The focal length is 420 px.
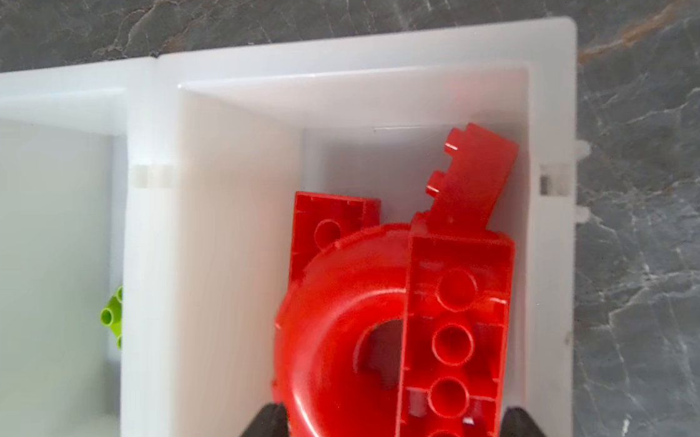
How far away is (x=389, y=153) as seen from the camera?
0.602 ft

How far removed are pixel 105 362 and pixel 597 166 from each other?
267 mm

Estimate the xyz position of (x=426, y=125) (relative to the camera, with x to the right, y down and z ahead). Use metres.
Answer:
(0.033, -0.037, 0.173)

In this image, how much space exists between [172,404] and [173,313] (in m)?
0.03

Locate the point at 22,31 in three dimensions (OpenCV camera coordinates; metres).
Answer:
(-0.203, -0.112, 0.280)

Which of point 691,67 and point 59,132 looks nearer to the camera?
point 691,67

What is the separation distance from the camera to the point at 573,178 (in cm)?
8.9

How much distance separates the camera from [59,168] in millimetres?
222

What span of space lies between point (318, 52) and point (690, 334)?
161 mm

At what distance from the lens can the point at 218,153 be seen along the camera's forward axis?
14.5 centimetres

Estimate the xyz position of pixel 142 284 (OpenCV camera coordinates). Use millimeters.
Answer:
(-62, 18, 137)

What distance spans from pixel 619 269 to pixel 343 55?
129 mm

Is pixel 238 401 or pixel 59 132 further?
pixel 59 132

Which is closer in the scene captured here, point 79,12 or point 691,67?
point 691,67

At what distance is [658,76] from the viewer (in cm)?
14.3

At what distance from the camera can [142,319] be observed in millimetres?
138

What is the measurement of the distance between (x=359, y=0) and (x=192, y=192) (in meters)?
0.12

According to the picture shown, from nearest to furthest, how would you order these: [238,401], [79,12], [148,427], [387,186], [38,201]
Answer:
1. [148,427]
2. [238,401]
3. [387,186]
4. [38,201]
5. [79,12]

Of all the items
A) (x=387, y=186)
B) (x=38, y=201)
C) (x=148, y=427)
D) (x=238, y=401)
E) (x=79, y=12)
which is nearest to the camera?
(x=148, y=427)

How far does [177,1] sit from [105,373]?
19.5 centimetres

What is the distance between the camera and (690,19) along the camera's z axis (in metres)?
0.14

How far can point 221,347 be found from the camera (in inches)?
5.98

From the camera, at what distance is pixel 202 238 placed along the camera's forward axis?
14.1cm
